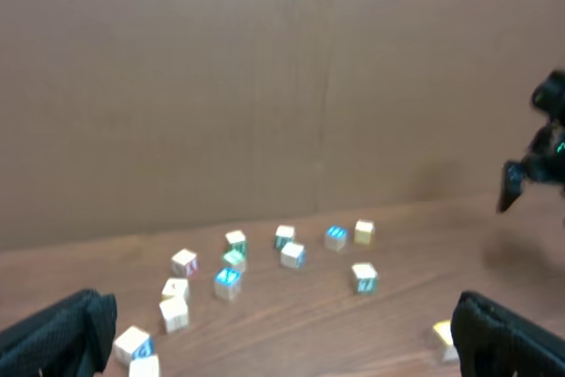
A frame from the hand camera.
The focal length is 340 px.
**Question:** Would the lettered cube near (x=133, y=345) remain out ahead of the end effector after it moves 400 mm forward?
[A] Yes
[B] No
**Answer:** B

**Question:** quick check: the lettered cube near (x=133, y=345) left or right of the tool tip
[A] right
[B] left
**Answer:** B

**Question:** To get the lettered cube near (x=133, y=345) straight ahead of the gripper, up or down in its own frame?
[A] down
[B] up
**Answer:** A

